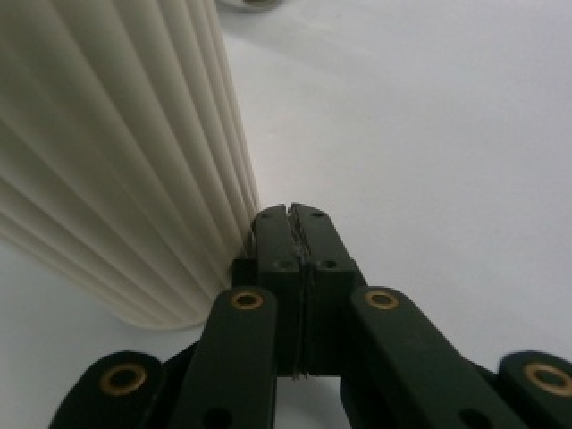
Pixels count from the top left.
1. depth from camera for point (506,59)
5.8 in
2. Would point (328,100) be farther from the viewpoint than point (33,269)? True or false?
true
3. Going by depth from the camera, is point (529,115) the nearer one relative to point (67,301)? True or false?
false
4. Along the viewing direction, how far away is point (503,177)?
4.9 in
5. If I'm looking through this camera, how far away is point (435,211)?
4.8 in
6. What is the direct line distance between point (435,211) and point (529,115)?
2.0 in
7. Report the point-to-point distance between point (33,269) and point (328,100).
4.6 in
